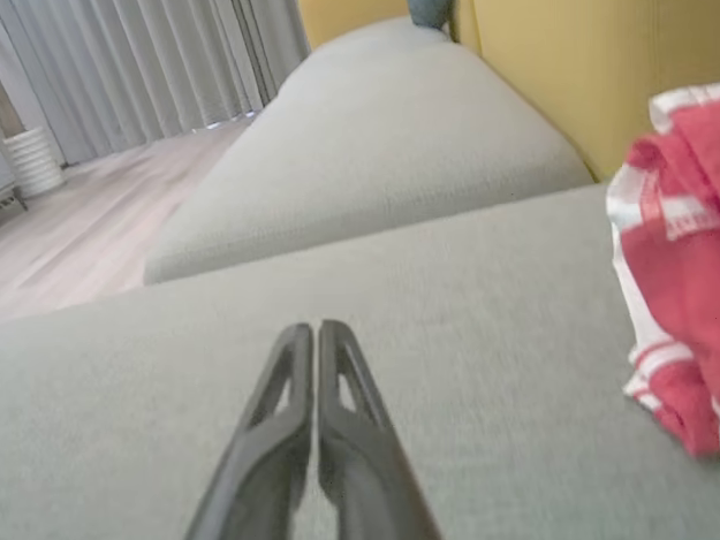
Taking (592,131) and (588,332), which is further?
(592,131)

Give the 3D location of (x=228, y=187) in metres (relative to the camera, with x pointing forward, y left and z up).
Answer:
(0.787, 0.184, 0.116)

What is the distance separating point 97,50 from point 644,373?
4220 millimetres

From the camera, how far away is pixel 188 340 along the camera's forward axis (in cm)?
36.8

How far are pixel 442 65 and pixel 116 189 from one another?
2165 millimetres

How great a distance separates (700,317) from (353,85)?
3.590 feet

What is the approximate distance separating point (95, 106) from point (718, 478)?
434.4 cm

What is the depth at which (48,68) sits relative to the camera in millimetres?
3755

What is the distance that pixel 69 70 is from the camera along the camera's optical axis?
376.5 cm

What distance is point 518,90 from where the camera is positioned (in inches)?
40.30

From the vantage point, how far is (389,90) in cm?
104.4

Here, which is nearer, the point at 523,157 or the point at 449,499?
the point at 449,499

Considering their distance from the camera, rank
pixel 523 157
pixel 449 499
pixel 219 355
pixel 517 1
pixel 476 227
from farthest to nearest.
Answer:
pixel 517 1
pixel 523 157
pixel 476 227
pixel 219 355
pixel 449 499

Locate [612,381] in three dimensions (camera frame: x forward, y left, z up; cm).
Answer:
(24.2, -10.4, -4.7)

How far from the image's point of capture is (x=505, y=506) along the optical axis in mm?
203

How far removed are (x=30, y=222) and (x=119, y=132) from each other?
144.8 centimetres

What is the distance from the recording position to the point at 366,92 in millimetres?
1082

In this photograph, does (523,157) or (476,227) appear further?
(523,157)

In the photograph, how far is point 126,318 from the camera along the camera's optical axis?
1.433 feet

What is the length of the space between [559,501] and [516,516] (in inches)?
0.62

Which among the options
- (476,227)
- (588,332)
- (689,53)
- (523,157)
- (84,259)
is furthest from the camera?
(84,259)

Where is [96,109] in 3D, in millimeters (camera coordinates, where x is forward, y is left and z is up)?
(3873, 1849, 1125)

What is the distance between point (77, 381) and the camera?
0.36 m
